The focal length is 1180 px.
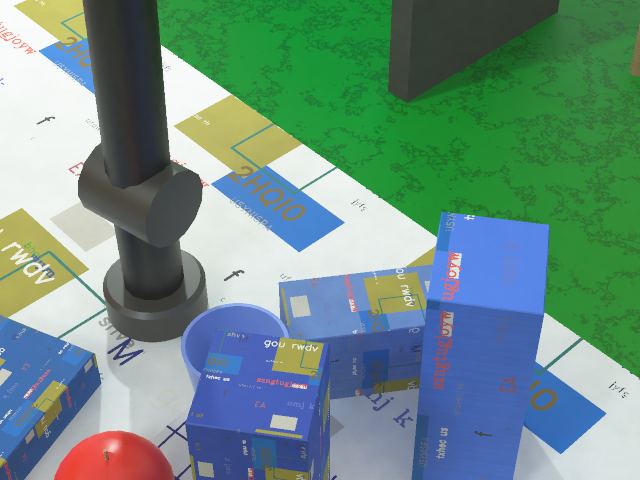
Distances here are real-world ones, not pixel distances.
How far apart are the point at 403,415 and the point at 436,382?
0.13 m

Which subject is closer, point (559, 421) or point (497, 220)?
point (497, 220)

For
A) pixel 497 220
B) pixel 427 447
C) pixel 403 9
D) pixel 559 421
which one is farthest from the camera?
pixel 403 9

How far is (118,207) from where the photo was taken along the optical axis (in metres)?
0.86

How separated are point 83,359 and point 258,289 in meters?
0.17

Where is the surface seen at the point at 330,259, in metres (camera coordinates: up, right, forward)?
(-0.017, 0.009, 1.018)

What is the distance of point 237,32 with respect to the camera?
2.41 meters

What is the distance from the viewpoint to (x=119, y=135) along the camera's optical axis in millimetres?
823

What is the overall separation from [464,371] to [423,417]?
2.32 inches

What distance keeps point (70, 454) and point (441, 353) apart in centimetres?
25.9

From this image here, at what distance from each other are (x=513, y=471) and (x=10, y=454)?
13.92 inches

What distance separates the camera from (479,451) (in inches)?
32.02

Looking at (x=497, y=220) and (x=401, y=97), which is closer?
(x=497, y=220)

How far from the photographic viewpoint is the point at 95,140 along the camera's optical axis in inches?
44.70

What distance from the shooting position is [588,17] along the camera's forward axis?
96.07 inches

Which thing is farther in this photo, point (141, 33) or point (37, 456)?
point (37, 456)

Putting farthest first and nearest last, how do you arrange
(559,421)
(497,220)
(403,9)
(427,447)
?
1. (403,9)
2. (559,421)
3. (427,447)
4. (497,220)

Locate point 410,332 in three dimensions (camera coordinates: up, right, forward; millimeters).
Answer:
(-68, 67, 867)

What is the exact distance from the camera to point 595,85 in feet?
7.46

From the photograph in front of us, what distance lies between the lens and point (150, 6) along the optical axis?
767 mm

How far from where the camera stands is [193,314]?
94.7cm

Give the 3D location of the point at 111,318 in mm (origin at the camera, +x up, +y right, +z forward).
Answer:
(-64, -169, 953)

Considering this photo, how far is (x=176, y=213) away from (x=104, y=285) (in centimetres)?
11.6
